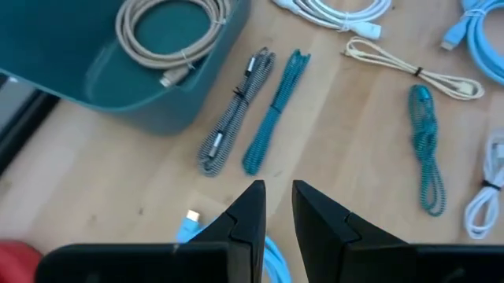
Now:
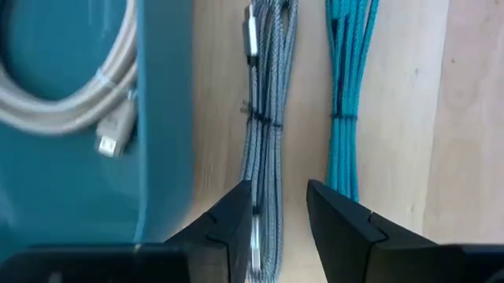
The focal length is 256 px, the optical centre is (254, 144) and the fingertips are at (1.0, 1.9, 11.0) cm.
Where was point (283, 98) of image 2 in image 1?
[253, 93]
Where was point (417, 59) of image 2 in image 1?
[313, 103]
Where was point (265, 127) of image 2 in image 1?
[242, 101]
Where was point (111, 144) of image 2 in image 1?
[167, 82]
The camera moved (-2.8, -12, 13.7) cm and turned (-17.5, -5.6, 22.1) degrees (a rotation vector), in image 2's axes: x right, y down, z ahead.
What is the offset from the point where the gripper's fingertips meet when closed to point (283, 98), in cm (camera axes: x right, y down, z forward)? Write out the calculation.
Match in image 1: (253, 93)
Lens distortion: small
With the camera's turn undone = (253, 93) rotated by (17.5, 5.6, -22.1) degrees = (241, 5)
Disparity in y = 5 - 98 = -93 px
Pixels from centre = 5 - 144 = -139 px
Depth = (focal length * move down - pixels from centre * move ahead) / disparity = (256 * (-12) - (-139) * 13.7) / (-93) = (-3072 - (-1904.3)) / (-93) = -1167.7 / (-93) = 12.6 cm
Right of the camera = (x - centre x) * depth / focal length = (283 - 254) * 12.6 / 256 = 1.4 cm
Down from the camera = (y - centre y) * depth / focal length = (98 - 144) * 12.6 / 256 = -2.3 cm
From the fingertips = (right, down, depth) - fingertips = (1.4, -2.3, 12.6) - (1.0, 1.9, 11.0) = (0.4, -4.2, 1.6) cm
Would the fingertips close on that exact spot? no
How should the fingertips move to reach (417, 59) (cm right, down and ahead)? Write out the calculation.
Match in image 1: (313, 103)
Lens distortion: small
With the camera's turn undone = (313, 103) rotated by (17.5, 5.6, -22.1) degrees = (309, -13)
Disparity in x = 309 - 417 = -108 px
Pixels from centre = 309 - 254 = 55 px
Depth = (focal length * move right - pixels from centre * move ahead) / disparity = (256 * (-2.8) - 55 * 13.7) / (-108) = (-716.8 - 753.5) / (-108) = -1470.3 / (-108) = 13.6 cm
Right of the camera ~ 8.8 cm
Down from the camera ~ -4.6 cm
From the fingertips = (right, down, depth) - fingertips = (8.8, -4.6, 13.6) - (1.0, 1.9, 11.0) = (7.8, -6.5, 2.6) cm
Would the fingertips close on that exact spot? no
